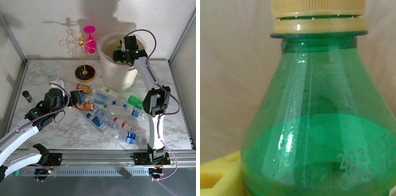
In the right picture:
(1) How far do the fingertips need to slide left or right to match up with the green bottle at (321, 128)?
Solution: Left: 0.1 cm
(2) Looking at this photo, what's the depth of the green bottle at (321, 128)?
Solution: Approximately 6.2 cm
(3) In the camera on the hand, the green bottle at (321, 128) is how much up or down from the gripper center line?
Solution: Up: 3.3 cm
